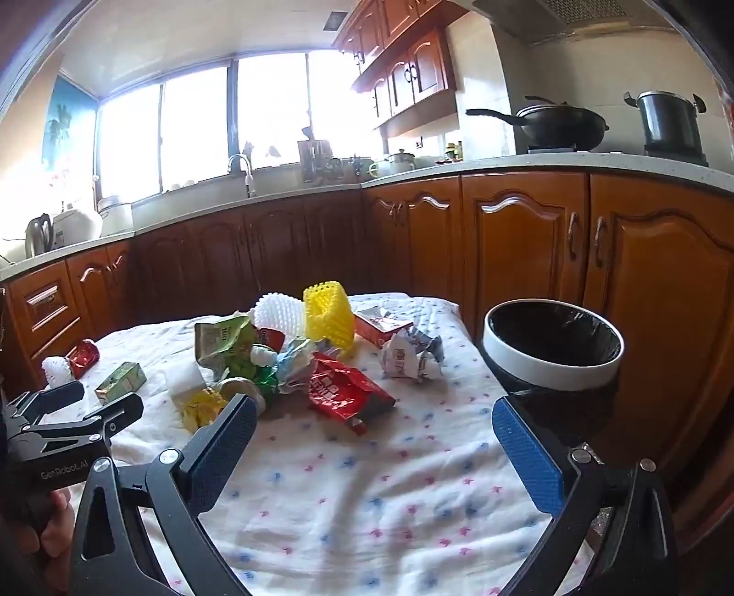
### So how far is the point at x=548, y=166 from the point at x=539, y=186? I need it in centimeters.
My estimate is 5.3 cm.

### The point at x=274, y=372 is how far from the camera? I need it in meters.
0.263 m from the camera.

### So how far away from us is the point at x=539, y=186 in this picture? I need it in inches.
19.1 in or so.

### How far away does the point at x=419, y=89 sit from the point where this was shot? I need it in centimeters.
About 100.4 cm.

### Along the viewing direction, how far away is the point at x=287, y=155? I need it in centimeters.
The camera is 170.6 cm from the point at x=287, y=155.

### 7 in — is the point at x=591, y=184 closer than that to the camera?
no

